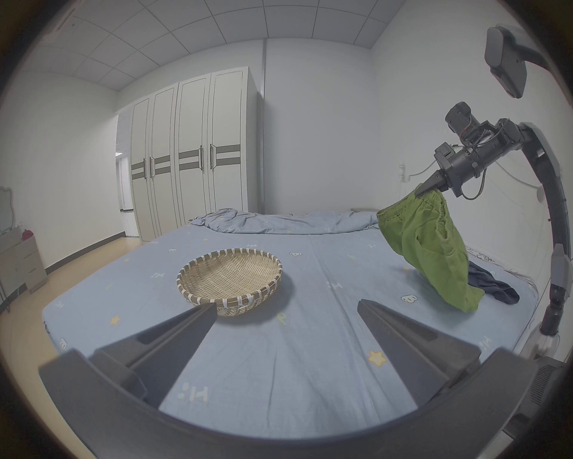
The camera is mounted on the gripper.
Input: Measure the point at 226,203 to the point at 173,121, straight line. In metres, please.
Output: About 1.1 m.
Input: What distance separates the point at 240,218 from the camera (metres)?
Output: About 1.1 m.
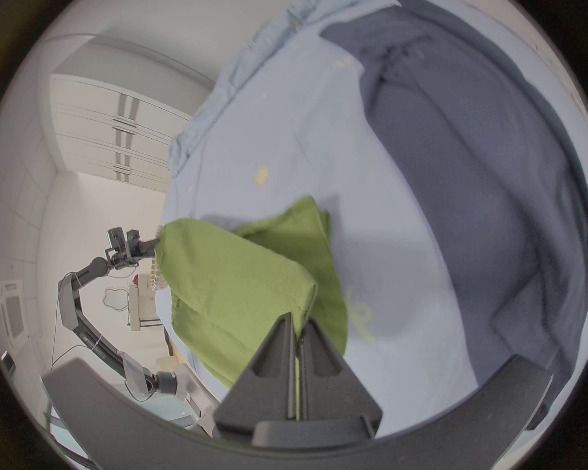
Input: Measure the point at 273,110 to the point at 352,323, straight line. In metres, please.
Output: About 0.3 m.
